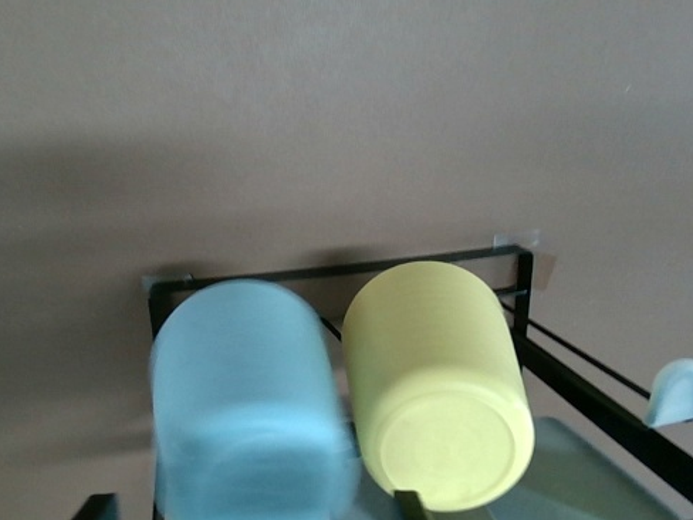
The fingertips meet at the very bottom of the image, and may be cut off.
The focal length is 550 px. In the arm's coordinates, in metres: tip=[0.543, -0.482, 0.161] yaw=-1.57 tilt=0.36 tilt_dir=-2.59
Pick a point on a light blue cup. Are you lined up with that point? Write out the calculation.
Light blue cup: pixel (246, 416)
Where the gripper would land: (256, 509)
Offset right in the image ≈ -0.001 m
Offset up in the image ≈ 0.030 m
Image right, in the arm's axes = (cos(yaw), sin(yaw)) = (cos(-1.57), sin(-1.57)) = (0.001, -1.000)
Image up, in the arm's axes = (-sin(yaw), cos(yaw)) = (1.000, 0.001)
Move = offset right × image right + offset up × image up = -0.001 × (0.001, -1.000) + 0.030 × (1.000, 0.001) = (0.030, 0.001) m
Goal = tip + move = (0.543, -0.482) + (0.030, 0.001) = (0.573, -0.481) m
Length of the move = √(0.030² + 0.001²) = 0.030 m
Lined up (within 0.02 m)? 0.030 ≥ 0.02, so no
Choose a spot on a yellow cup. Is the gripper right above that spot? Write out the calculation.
Yellow cup: pixel (442, 380)
Where the gripper would land: (256, 509)
Offset right in the image ≈ 0.064 m
Offset up in the image ≈ 0.027 m
Image right, in the arm's axes = (cos(yaw), sin(yaw)) = (cos(-1.57), sin(-1.57)) = (0.001, -1.000)
Image up, in the arm's axes = (-sin(yaw), cos(yaw)) = (1.000, 0.001)
Move = offset right × image right + offset up × image up = 0.064 × (0.001, -1.000) + 0.027 × (1.000, 0.001) = (0.027, -0.064) m
Goal = tip + move = (0.543, -0.482) + (0.027, -0.064) = (0.570, -0.546) m
Length of the move = √(0.027² + (-0.064)²) = 0.069 m
Lined up (within 0.02 m)? 0.069 ≥ 0.02, so no
